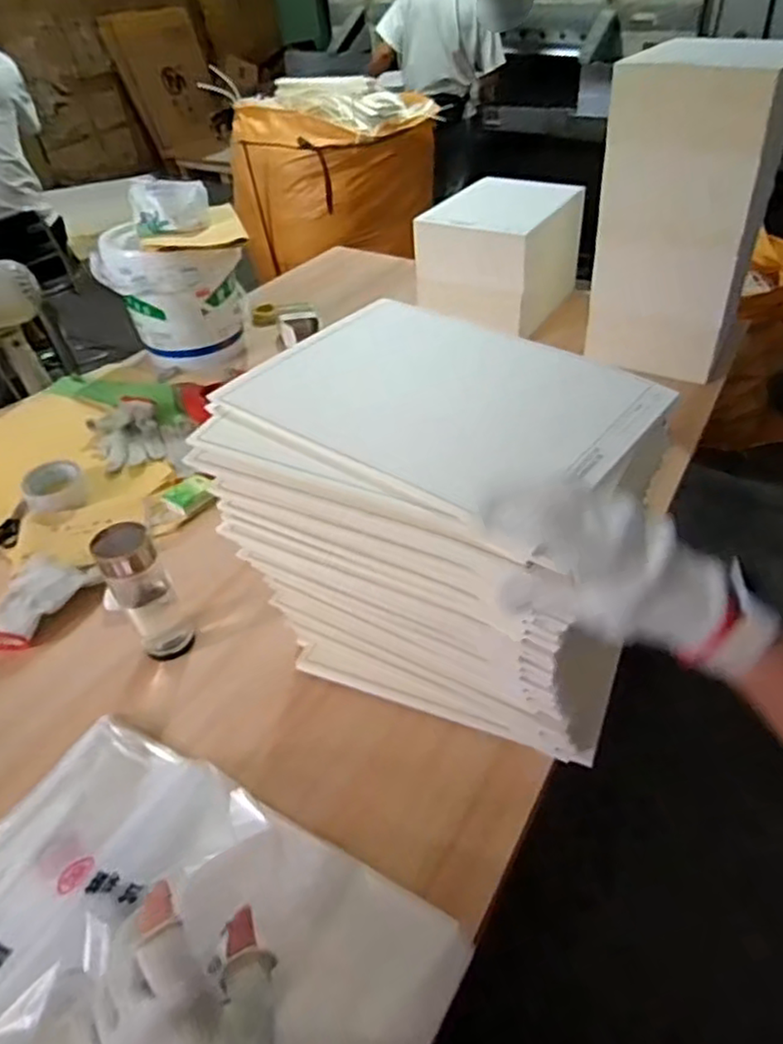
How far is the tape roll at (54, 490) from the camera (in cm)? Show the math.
Opposite edges: (20, 487), (87, 487)
Actual size ≈ 10.7 cm
Size in the image = 87 − 20 = 67 px
Focal length ≈ 650 px
Distance = focal length × actual size ÷ size in the image = 650 × 10.7 ÷ 67 = 103.8 cm
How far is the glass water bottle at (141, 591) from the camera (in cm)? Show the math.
Opposite edges: (112, 524), (174, 658)
Actual size ≈ 18.3 cm
Size in the image = √((174 − 112)² + (658 − 524)²) = 148 px
Distance = focal length × actual size ÷ size in the image = 650 × 18.3 ÷ 148 = 80.4 cm
